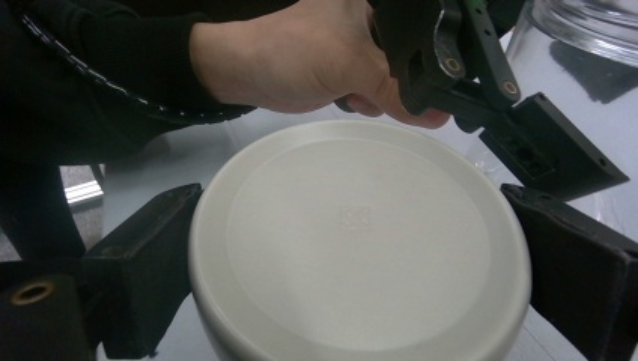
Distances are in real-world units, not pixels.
point column 482, row 107 ↔ point column 268, row 218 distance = 7.9cm
front-most of point column 264, row 188, point column 288, row 313 = Point column 288, row 313
point column 488, row 263 observed depth = 6.8cm
point column 268, row 218 range from camera = 7.5cm
